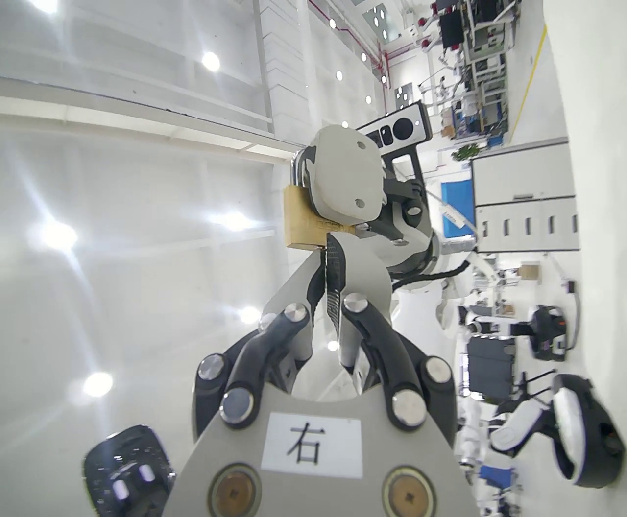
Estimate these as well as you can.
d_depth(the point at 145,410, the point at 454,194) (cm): 86
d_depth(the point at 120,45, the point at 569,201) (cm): 125
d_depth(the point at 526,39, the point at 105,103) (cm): 46
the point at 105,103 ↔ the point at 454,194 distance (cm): 380
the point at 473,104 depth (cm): 493
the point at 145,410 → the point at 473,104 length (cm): 809
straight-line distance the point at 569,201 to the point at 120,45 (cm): 506
